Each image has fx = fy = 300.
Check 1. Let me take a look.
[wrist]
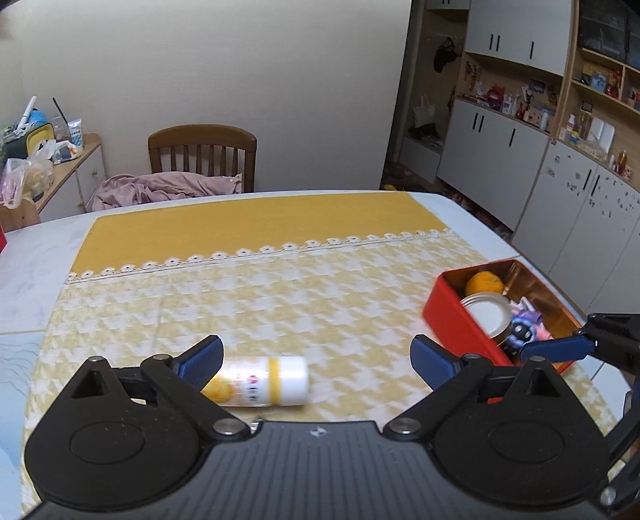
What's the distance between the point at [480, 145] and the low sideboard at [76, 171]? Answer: Approx. 258.2 cm
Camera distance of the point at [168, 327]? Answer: Approx. 30.7 cm
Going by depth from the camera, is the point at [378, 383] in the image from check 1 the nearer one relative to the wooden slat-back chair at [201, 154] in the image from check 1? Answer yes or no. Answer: Yes
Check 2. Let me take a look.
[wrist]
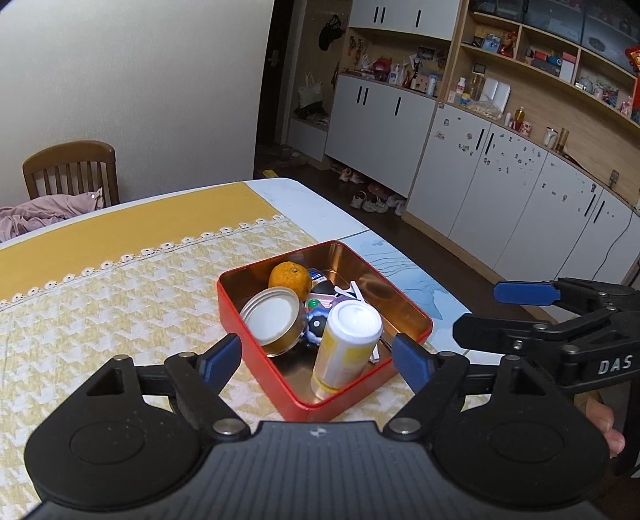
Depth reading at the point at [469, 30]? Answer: Approx. 137.7 cm
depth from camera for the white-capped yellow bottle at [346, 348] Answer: Approx. 22.7 cm
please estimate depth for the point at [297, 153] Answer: Approx. 290.5 cm
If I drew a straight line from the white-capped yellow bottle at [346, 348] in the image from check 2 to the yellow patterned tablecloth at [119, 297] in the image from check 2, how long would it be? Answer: Approx. 31.2 cm
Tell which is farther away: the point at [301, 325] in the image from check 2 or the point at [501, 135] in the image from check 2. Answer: The point at [501, 135] in the image from check 2
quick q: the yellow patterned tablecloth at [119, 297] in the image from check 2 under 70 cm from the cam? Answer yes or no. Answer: Yes
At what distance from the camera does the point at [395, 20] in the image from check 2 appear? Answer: Approx. 163.6 cm
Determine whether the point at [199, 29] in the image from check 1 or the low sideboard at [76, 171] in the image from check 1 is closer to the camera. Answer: The low sideboard at [76, 171] in the image from check 1
